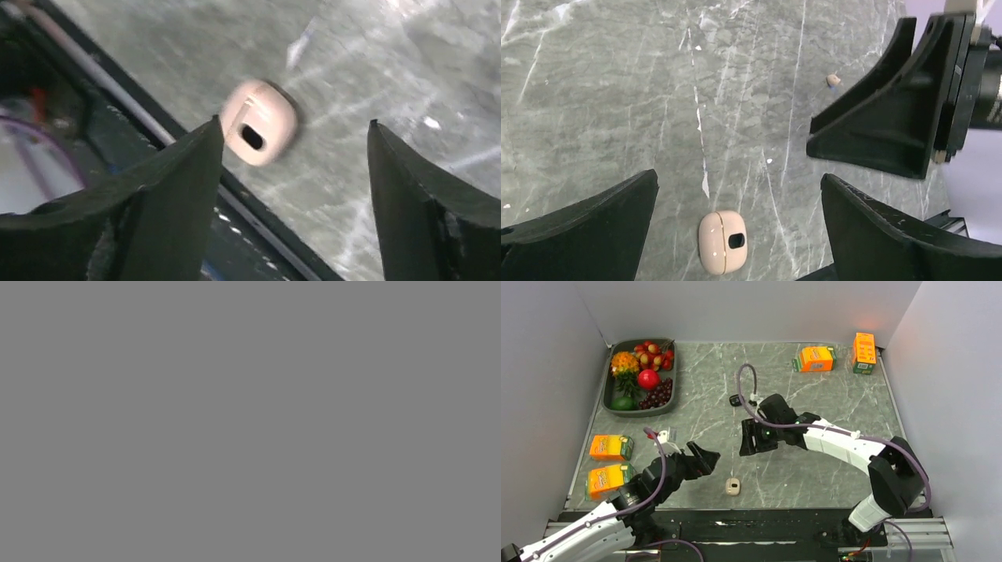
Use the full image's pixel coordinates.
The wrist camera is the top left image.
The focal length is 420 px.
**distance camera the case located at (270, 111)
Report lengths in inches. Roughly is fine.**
10 in

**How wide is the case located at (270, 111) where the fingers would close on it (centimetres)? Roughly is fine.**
5 cm

